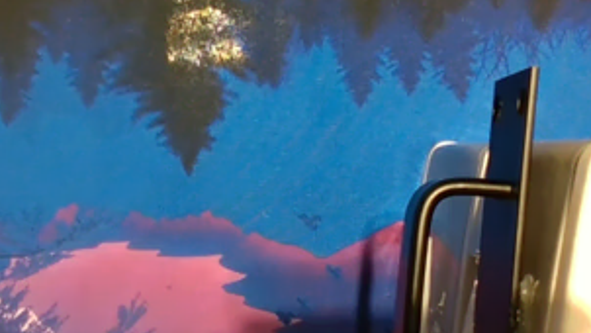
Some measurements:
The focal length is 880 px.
Input: how far apart the spot at pixel 155,8 and the spot at pixel 227,218
Answer in mm. Use a full sentence.
Output: The spot at pixel 155,8 and the spot at pixel 227,218 sit about 107mm from each other.
Input: What distance is the spot at pixel 153,179 from the camera at? Answer in mm. Use a full sentence.
Output: The spot at pixel 153,179 is at a depth of 424mm.
Input: Can you tell how far the spot at pixel 118,143 is from the camera? Answer in mm. Use a full sentence.
Output: The depth at the spot at pixel 118,143 is 422mm.
Input: Tell me if the spot at pixel 227,218 is nearer to the camera than 300mm. True or false?
Output: false
Input: what depth is the spot at pixel 155,8 at
Answer in mm. Use a full sentence.
Output: The depth at the spot at pixel 155,8 is 421mm.
Input: Range to the spot at pixel 335,298? Answer in mm. Use a full sentence.
Output: The range from the camera to the spot at pixel 335,298 is 432mm.
Input: More than 800mm between the camera and the spot at pixel 200,38? True or false?
Output: false
Input: Could you estimate how far the spot at pixel 102,218 is from the camera? Answer in mm. Use a full sentence.
Output: From the look of it, the spot at pixel 102,218 is 422mm from the camera.
